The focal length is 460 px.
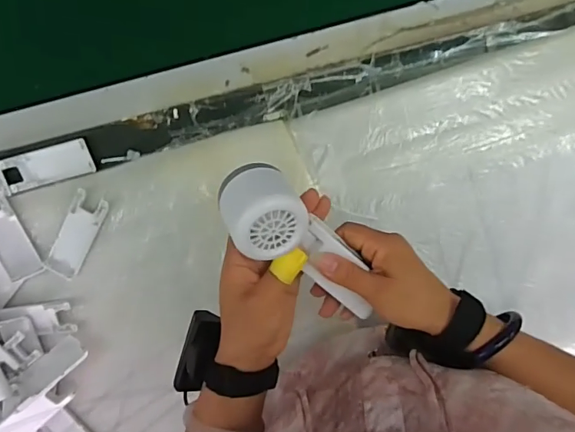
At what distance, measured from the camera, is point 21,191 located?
567 mm

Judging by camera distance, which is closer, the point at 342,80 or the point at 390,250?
the point at 390,250

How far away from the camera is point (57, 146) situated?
55.7cm

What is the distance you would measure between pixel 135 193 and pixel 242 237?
0.913ft

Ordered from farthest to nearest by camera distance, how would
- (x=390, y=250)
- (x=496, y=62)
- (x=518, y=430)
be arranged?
1. (x=496, y=62)
2. (x=390, y=250)
3. (x=518, y=430)

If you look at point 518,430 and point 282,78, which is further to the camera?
point 282,78

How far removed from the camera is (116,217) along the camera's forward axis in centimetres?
56.0

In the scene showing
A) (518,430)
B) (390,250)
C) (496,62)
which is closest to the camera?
(518,430)

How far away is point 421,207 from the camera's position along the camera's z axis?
54.6 centimetres

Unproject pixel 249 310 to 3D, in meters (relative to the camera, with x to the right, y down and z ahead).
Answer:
(-0.030, 0.075, 0.360)

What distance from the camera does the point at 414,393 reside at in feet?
1.081

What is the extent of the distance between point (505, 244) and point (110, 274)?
1.564 ft

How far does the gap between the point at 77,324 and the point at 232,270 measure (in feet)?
0.960

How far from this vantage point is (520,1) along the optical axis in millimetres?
525

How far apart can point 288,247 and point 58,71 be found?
57.8 centimetres

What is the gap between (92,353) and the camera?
1.873 ft

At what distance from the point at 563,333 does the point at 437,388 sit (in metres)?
0.308

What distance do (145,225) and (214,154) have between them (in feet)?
0.391

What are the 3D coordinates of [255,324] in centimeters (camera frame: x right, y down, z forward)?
(-2.5, 8.4, 35.8)

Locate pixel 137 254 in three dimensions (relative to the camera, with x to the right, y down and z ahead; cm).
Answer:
(-18.0, 4.8, 56.4)

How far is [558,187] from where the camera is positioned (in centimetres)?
52.9

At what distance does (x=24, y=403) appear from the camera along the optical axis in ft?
1.820
